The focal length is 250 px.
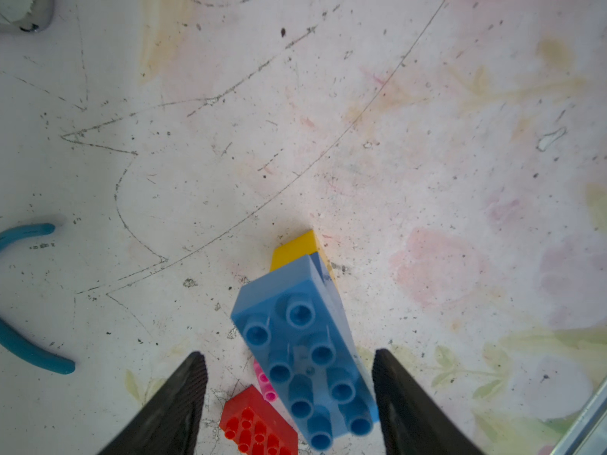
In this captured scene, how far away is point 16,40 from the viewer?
14.2 cm

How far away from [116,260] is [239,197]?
103 millimetres

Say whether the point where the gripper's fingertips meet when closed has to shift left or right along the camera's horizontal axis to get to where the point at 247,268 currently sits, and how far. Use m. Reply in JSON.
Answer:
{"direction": "left", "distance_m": 0.036}

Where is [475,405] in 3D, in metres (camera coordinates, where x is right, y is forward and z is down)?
(0.144, 0.225, 0.140)

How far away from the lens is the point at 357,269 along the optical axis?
0.189 m

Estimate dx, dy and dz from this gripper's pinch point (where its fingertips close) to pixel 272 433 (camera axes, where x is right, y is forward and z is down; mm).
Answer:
(-20, 109, 106)

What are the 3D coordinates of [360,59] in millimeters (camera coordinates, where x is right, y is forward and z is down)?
(34, 153, -94)

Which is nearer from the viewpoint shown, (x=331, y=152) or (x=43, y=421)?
(x=331, y=152)

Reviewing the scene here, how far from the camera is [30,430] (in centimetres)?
22.1

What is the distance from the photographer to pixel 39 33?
141 millimetres

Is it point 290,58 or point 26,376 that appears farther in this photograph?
point 26,376

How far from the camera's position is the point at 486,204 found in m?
0.179

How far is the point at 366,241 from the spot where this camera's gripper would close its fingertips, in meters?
0.107

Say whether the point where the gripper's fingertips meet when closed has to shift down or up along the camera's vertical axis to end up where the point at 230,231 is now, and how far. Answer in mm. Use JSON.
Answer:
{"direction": "up", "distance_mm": 46}

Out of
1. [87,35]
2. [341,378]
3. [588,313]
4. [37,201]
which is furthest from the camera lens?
[588,313]

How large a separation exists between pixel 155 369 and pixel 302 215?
0.173 metres

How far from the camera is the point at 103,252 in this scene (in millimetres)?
179

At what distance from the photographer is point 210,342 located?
20.2cm

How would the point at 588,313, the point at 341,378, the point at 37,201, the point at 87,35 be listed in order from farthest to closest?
1. the point at 588,313
2. the point at 37,201
3. the point at 87,35
4. the point at 341,378

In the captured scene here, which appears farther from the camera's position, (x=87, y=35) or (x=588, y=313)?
(x=588, y=313)

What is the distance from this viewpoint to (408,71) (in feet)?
0.510

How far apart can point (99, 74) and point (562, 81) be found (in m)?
0.282

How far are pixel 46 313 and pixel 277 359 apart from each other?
221 millimetres

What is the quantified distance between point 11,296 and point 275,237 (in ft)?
0.691

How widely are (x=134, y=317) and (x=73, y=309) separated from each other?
0.156ft

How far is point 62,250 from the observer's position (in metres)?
0.178

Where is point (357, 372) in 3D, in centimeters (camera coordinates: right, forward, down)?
(1.9, 9.2, 4.8)
